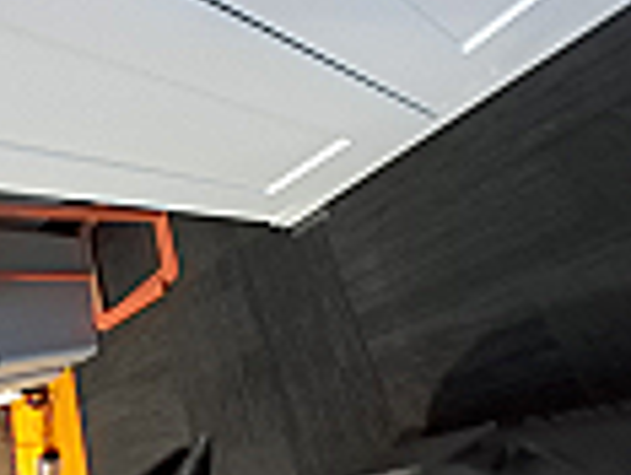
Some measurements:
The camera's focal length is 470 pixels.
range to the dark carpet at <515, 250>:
77.2 cm
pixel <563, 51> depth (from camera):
74.8 cm
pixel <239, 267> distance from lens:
115.6 cm
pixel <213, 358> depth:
119.8 cm
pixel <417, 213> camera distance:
87.9 cm
